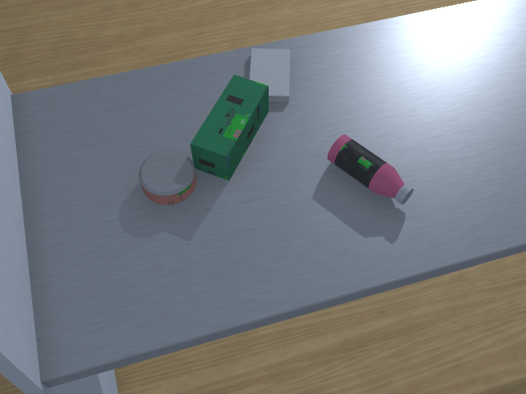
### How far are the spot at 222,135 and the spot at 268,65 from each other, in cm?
21.4 cm

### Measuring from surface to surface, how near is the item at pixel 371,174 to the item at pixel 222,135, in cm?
13.0 cm

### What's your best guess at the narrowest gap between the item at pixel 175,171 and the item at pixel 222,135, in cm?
0.4 cm

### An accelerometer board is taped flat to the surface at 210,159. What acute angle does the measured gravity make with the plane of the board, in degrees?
0°

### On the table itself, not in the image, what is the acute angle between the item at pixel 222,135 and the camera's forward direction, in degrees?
25°

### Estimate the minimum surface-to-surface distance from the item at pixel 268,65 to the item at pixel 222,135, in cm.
0.8 cm

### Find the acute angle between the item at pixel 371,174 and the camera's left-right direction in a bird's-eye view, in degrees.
43°

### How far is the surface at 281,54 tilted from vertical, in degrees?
90°

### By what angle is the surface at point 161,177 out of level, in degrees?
0°

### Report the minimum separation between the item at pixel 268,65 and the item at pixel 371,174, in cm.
13.4 cm

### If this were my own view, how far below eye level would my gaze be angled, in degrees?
57°

